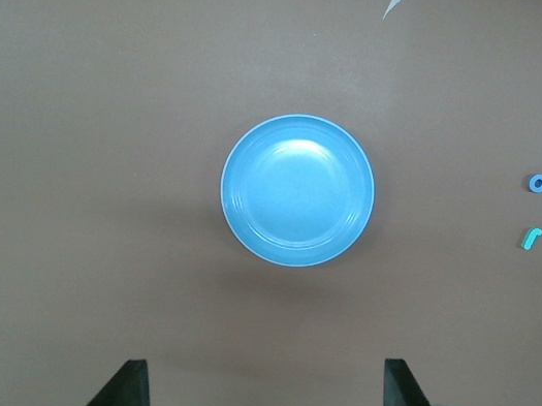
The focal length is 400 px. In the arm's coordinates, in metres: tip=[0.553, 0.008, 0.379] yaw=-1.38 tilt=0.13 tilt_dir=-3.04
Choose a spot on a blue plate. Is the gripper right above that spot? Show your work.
Blue plate: at (296, 185)
Where the gripper would land: (287, 201)
Gap right in the image ~ 0.013 m
Gap up in the image ~ 0.021 m
Image right, in the arm's axes = (cos(yaw), sin(yaw)) = (cos(-1.38), sin(-1.38)) = (0.190, -0.982)
Image up, in the arm's axes = (-sin(yaw), cos(yaw)) = (0.982, 0.190)
Move = gap right * image right + gap up * image up = 0.013 * (0.190, -0.982) + 0.021 * (0.982, 0.190) = (0.023, -0.009) m
Target = tip + move = (0.553, 0.008) + (0.023, -0.009) = (0.576, -0.001) m
Length of the move = sqrt(0.023**2 + (-0.009)**2) = 0.025 m
Lined up (within 0.02 m)? 0.025 >= 0.02, so no
